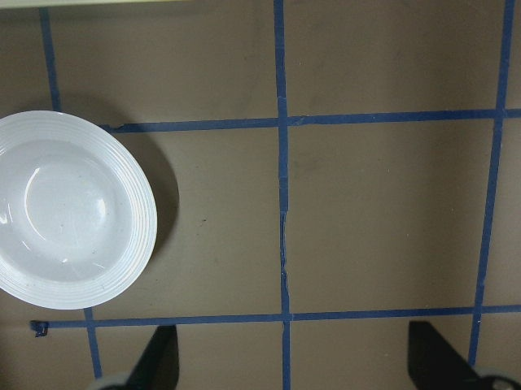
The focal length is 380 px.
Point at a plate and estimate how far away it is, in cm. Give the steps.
Position in the image: (69, 207)
Opposite edges: (78, 118), (78, 308)
Apparent span = 308 - 118 = 190 px
Real span: about 21.5 cm
Distance from the camera = focal length * real span / apparent span = 380 * 21.5 / 190 = 43.0 cm
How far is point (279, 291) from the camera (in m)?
0.460
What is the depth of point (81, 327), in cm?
47.1
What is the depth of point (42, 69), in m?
0.399
